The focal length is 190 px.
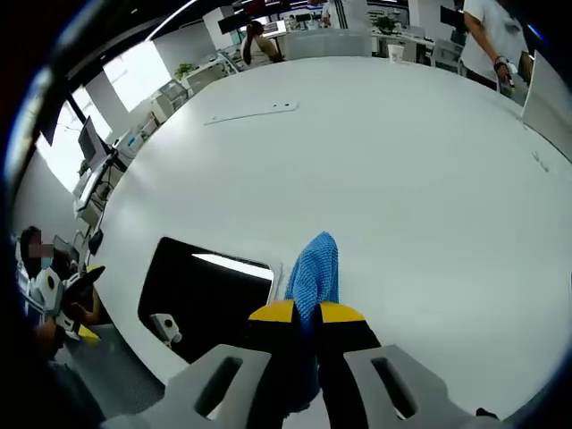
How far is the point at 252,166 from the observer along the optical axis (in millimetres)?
303

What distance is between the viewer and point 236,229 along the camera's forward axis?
0.792 feet

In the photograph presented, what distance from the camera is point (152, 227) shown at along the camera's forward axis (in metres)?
0.294

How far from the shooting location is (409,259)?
6.83 inches

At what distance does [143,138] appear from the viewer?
2.865 m

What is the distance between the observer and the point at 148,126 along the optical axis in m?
2.920

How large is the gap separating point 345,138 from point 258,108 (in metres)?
0.275

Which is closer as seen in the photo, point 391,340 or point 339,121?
point 391,340

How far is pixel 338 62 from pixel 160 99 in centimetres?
416.3

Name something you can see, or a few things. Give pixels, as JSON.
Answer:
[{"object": "mirror", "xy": [201, 296]}]

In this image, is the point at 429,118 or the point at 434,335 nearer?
the point at 434,335

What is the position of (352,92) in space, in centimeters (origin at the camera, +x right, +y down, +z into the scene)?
(14.7, -32.0, 39.0)

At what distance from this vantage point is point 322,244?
11.5cm

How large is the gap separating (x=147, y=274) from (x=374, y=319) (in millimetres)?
337

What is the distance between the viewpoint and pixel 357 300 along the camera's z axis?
0.546ft

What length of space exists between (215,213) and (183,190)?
122 millimetres

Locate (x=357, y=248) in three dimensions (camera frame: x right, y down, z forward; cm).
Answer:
(6.7, 3.4, 19.4)

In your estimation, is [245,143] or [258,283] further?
[245,143]
